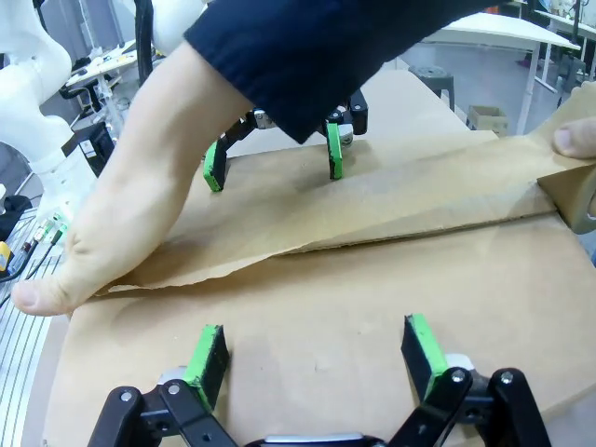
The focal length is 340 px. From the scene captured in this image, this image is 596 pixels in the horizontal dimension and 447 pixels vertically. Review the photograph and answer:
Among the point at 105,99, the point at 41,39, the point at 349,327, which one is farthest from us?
the point at 105,99

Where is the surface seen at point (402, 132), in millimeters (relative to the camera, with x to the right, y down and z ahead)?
(161, -152, 489)

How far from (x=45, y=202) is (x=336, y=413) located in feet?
2.338

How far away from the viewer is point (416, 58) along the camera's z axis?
92.48 inches

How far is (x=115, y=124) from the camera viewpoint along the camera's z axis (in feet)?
6.226

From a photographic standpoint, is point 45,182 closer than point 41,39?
No

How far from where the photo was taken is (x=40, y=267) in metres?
0.566

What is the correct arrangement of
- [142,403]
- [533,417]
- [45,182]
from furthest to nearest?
[45,182] > [142,403] > [533,417]

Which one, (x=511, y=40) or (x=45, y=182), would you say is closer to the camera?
(x=45, y=182)

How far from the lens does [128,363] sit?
0.488 ft

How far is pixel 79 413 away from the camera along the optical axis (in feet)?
0.426

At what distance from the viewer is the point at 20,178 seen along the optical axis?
2.252 metres

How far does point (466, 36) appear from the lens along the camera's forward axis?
45.87 inches

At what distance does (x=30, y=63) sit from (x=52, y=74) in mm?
53

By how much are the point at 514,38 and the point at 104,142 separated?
88.62 inches

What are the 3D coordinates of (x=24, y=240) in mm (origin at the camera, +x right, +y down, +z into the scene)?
(-670, 24, 630)

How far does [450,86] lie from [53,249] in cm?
216.3

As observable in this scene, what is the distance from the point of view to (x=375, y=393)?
12.7cm

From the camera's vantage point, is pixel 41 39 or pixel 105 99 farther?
pixel 105 99

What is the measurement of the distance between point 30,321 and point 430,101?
861mm

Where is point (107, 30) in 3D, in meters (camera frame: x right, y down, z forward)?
(-2.750, -2.888, 3.680)

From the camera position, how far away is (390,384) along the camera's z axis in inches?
5.08

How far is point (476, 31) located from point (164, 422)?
1583mm
